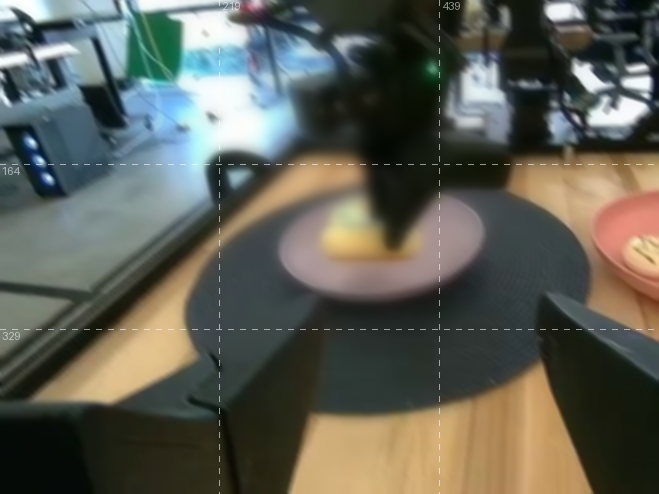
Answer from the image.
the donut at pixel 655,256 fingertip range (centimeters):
35.8
